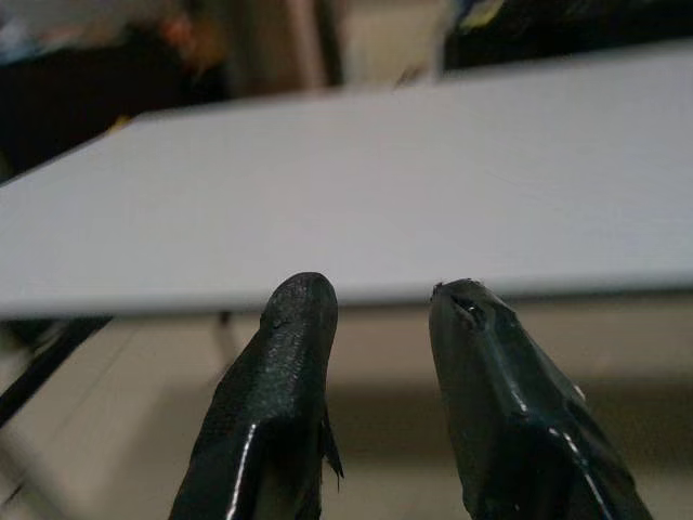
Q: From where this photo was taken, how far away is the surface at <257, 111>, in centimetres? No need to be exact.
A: 91 centimetres.
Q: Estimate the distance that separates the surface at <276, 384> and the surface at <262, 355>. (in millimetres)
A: 6 millimetres.
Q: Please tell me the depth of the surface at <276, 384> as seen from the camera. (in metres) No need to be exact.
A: 0.06 metres.
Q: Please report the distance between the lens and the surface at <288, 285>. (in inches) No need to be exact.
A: 4 inches.
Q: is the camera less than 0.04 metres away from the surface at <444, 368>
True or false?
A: False.
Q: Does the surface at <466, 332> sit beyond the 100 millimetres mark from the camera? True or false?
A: False.
